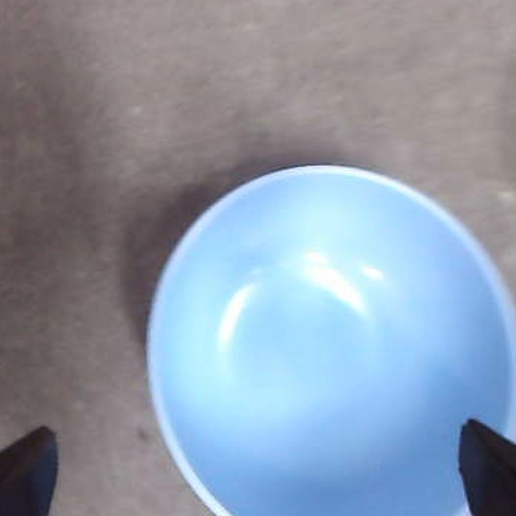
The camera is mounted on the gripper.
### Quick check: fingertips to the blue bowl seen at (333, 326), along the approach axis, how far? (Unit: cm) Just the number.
15.0

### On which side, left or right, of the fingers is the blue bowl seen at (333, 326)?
right

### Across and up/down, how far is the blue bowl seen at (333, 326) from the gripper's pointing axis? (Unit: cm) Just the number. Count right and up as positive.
2.9, -4.4

